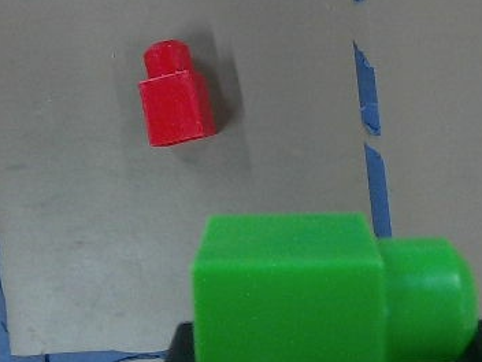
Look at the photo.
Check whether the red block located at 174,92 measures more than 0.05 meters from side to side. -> no
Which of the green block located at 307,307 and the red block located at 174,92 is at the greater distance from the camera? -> The red block is deeper.
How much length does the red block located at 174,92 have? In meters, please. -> About 0.06 meters.
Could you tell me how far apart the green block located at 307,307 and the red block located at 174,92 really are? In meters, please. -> Around 0.24 meters.
